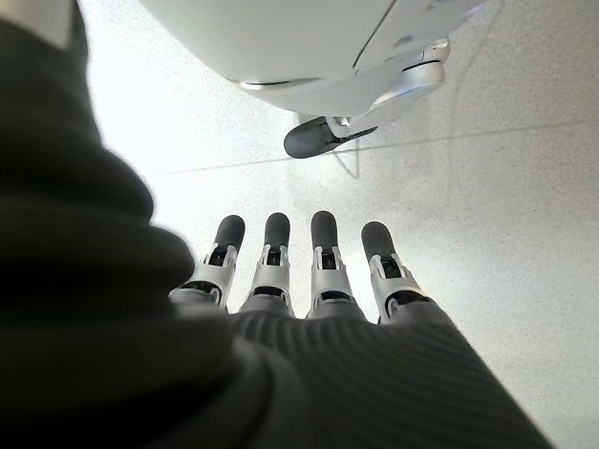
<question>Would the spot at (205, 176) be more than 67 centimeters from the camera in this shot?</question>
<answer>No.</answer>
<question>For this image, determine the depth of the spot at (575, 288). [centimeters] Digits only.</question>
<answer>52.4</answer>
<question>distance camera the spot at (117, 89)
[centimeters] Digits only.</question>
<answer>50.4</answer>
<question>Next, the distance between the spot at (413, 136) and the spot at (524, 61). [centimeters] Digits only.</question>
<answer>20.5</answer>
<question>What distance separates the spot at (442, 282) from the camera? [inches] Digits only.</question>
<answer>20.4</answer>
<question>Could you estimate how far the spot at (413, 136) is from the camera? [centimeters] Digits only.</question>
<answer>47.7</answer>
